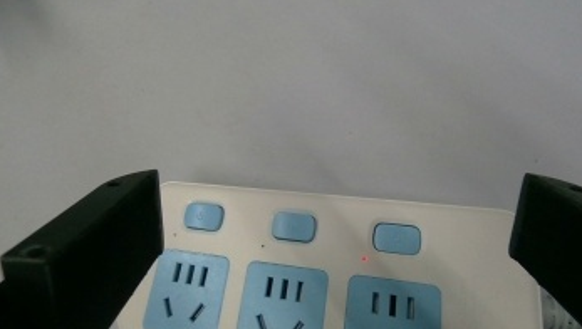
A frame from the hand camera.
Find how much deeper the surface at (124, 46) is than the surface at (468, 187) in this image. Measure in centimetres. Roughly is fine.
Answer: 9 centimeters farther.
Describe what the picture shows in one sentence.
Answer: A cream power strip with blue switches and sockets lies on a pale surface between two black gripper fingers.
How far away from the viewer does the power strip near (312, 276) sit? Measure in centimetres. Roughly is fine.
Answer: About 14 centimeters from the camera.
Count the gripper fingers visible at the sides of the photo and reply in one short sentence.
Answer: There are two gripper fingers.
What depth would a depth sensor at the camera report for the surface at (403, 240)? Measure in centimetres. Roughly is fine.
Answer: I'd estimate 14 centimeters.
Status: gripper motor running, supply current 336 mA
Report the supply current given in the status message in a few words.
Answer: 336 mA
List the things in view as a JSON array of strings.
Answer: ["power strip", "switches", "sockets", "red indicator light", "gripper fingers", "pale surface"]
